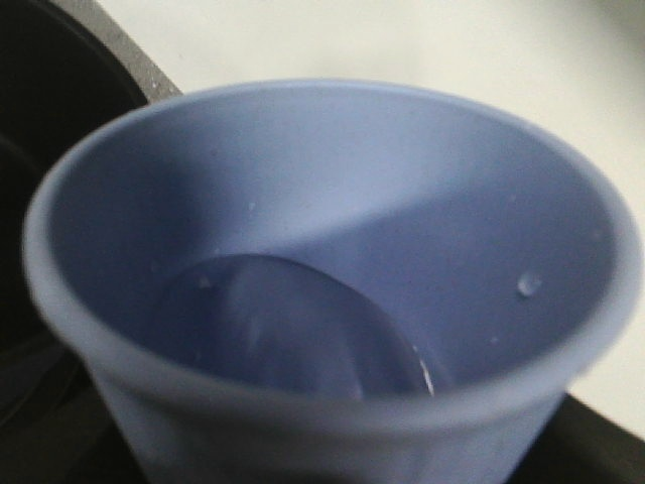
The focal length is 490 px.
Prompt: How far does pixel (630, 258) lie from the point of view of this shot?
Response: 3 inches

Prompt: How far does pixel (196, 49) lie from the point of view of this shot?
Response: 16 inches

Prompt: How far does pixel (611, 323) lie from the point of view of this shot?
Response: 3 inches

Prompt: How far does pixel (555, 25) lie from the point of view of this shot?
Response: 11 inches

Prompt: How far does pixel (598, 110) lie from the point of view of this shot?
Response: 11 inches

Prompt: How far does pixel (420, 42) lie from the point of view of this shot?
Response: 13 inches

